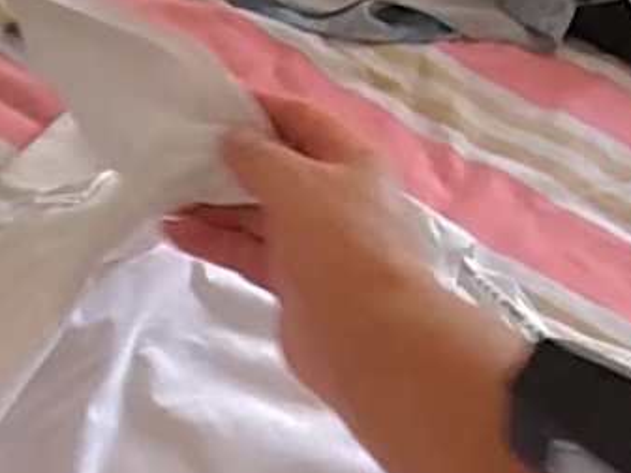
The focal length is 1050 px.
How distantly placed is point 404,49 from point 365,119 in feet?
0.33

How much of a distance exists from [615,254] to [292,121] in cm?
33.0

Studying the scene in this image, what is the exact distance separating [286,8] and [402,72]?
0.407ft

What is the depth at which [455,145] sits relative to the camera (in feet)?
2.43

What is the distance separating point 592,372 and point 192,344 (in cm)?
27.4

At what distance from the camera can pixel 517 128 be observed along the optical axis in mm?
766

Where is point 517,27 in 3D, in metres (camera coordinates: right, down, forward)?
(0.162, -0.169, 0.851)

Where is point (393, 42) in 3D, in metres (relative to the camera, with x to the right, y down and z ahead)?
(0.061, -0.154, 0.828)

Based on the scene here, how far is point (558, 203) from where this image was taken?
0.70 meters

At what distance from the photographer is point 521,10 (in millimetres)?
880

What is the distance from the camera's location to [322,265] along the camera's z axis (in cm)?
35.5

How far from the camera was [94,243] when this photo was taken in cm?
40.9

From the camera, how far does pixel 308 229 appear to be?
1.180 feet

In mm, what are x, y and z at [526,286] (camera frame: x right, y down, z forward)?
(124, 29, 628)

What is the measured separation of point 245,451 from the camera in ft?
1.53

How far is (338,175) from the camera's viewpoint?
1.197 ft

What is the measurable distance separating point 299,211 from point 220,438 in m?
0.15
